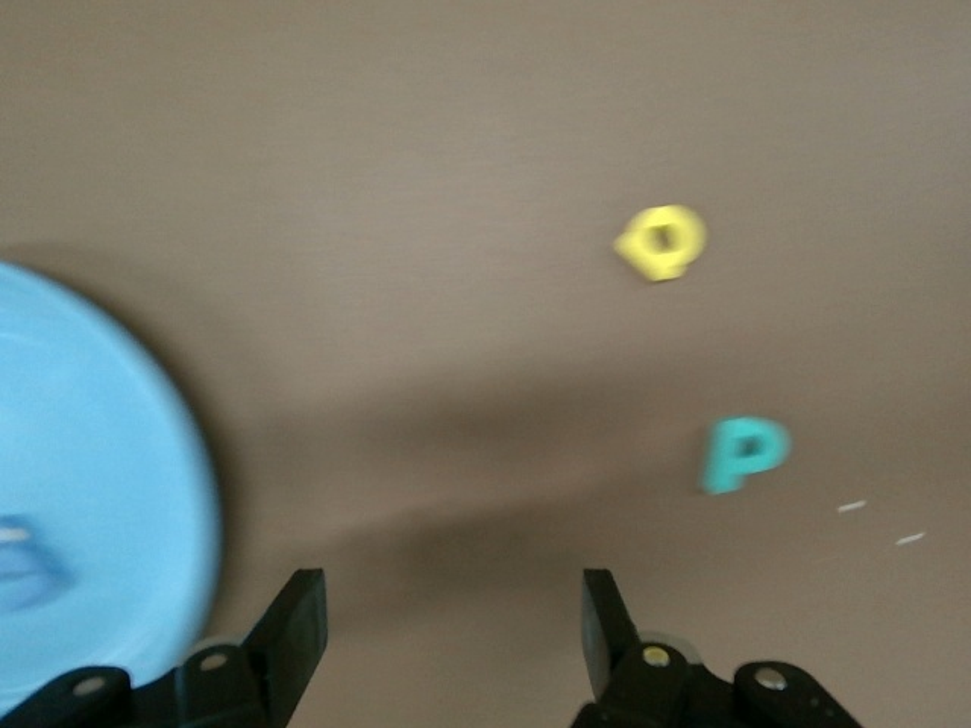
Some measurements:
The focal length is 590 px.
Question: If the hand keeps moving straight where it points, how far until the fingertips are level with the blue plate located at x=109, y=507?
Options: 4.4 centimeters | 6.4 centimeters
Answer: 6.4 centimeters

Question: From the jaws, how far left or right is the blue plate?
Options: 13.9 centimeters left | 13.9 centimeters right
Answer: 13.9 centimeters left

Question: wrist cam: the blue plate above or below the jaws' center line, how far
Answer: 0.3 centimeters up.

